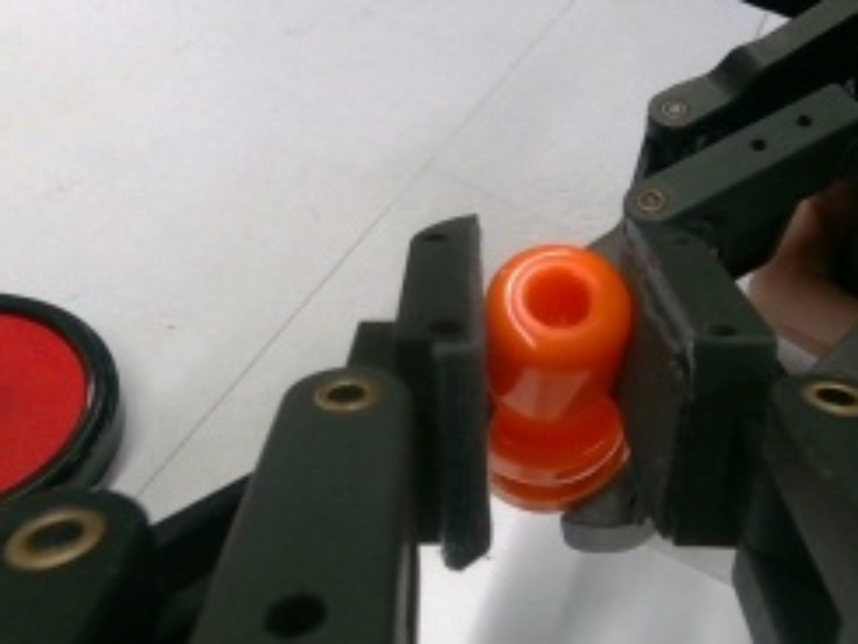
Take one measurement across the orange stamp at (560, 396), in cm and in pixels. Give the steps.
True size ≈ 3.8 cm
Edges: (560, 246), (560, 509)
Size in pixels = 509 − 246 = 263 px
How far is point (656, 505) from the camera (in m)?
0.090
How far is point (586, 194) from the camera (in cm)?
28.7
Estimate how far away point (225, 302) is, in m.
0.219
